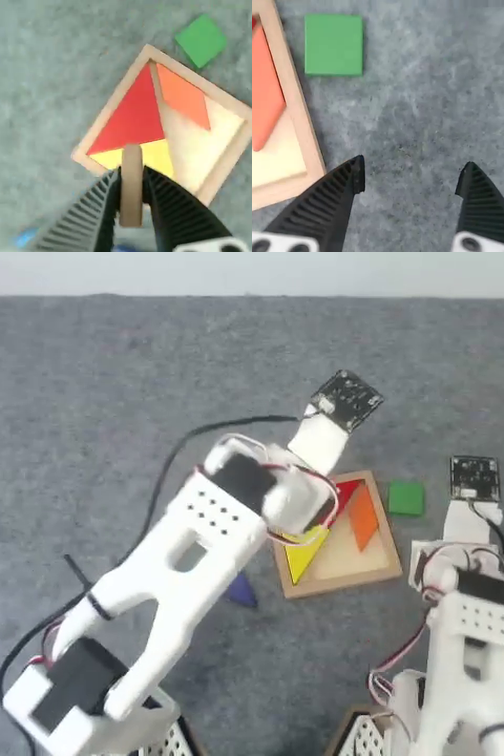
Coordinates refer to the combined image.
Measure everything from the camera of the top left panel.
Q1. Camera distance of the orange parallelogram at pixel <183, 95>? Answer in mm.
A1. Roughly 229 millimeters from the viewpoint.

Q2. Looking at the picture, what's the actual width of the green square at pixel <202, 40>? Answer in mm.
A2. About 37 millimeters.

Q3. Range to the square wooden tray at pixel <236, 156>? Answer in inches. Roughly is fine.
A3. Roughly 9 inches from the viewpoint.

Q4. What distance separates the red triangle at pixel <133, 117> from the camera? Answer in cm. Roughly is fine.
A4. Estimated at 23 centimeters.

